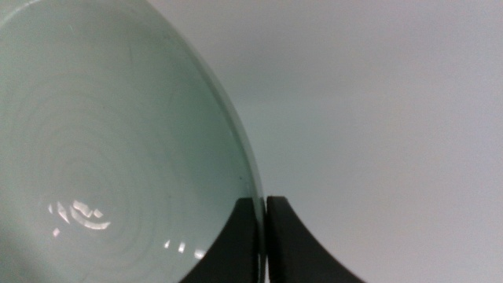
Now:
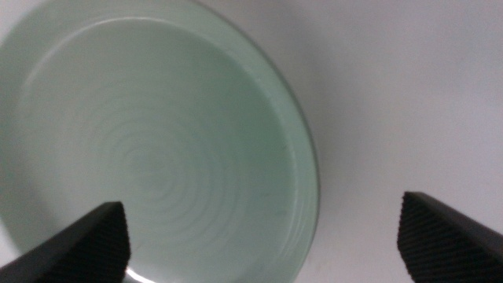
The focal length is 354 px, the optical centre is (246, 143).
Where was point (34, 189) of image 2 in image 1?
out of view
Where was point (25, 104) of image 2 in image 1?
out of view
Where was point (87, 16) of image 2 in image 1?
out of view
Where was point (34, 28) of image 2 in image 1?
out of view
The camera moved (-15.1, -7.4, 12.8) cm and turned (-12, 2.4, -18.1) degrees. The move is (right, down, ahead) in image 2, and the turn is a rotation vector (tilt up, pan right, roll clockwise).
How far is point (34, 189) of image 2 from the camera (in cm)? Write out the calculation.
Same point in image 1: out of view, so can't triangulate
Depth ~ 21.4 cm
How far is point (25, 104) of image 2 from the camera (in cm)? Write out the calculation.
Same point in image 1: out of view, so can't triangulate
Depth ~ 20.4 cm
